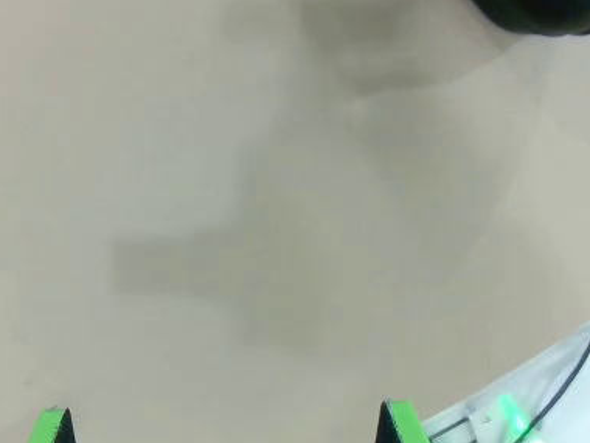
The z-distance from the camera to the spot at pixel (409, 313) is 29.0 cm.
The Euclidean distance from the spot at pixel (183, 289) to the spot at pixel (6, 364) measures 10.7 cm.
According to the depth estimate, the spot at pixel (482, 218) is 28.5 cm from the camera.
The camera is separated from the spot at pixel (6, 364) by 26.5 cm.
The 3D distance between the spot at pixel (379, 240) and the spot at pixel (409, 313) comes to 4.4 cm.
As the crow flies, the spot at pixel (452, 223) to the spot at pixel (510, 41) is 10.0 cm.
